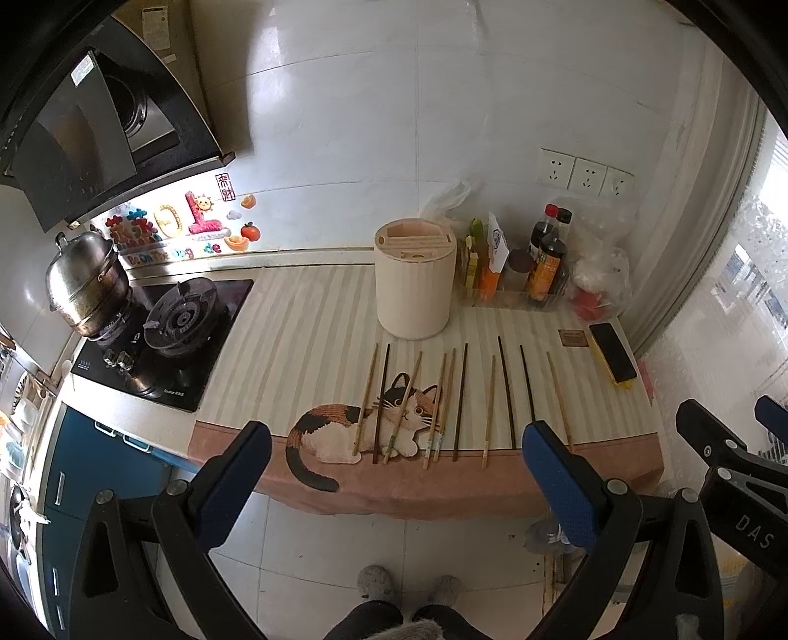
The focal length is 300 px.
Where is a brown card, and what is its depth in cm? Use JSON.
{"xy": [570, 336], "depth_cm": 61.4}
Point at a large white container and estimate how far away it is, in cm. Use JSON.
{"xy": [414, 249], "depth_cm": 48.4}
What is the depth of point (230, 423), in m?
0.499
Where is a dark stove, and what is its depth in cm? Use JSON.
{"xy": [160, 347], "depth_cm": 55.3}
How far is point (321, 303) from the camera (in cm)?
68.6
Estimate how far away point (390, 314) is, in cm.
57.7
